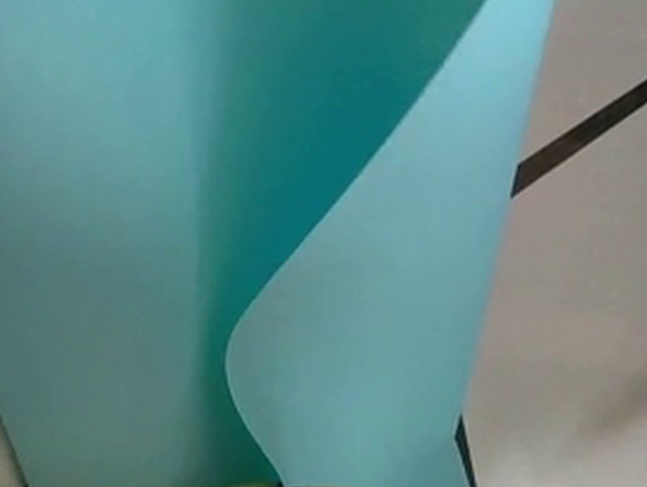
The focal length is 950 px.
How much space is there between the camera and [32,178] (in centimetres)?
7.8

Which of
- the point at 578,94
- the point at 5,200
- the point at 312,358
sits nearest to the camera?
the point at 5,200

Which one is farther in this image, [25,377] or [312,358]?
[312,358]

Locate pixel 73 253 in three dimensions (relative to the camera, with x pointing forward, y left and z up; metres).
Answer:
(0.081, 0.022, -0.001)

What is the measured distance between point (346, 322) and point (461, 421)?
0.115 ft

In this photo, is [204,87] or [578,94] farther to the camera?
[578,94]

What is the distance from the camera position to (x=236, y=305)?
0.09 metres

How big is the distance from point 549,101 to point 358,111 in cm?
5.4

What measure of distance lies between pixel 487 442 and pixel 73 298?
0.07 metres

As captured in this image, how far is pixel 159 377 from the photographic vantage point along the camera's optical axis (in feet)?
0.29

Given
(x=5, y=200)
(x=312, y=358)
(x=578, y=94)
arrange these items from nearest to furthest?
(x=5, y=200)
(x=312, y=358)
(x=578, y=94)

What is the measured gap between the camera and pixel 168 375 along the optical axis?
8.9 cm

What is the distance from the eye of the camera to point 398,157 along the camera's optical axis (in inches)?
4.05

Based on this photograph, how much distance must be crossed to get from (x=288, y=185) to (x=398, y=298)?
21 mm

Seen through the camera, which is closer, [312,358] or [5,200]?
[5,200]

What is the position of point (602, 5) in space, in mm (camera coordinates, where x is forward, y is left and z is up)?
(154, -45, 39)

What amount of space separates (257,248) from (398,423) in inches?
1.23

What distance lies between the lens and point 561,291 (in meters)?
0.15

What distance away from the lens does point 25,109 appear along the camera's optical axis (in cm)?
7.7

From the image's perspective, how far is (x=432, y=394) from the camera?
11.6 cm

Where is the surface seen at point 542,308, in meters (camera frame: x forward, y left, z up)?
(0.145, -0.033, -0.010)

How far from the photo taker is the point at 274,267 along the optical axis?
9.4 cm
